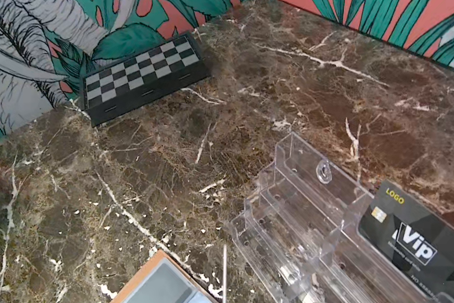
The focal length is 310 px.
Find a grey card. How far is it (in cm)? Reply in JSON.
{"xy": [428, 250], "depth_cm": 23.0}
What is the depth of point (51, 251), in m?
0.445
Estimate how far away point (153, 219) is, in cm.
43.4
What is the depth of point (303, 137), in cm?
45.7
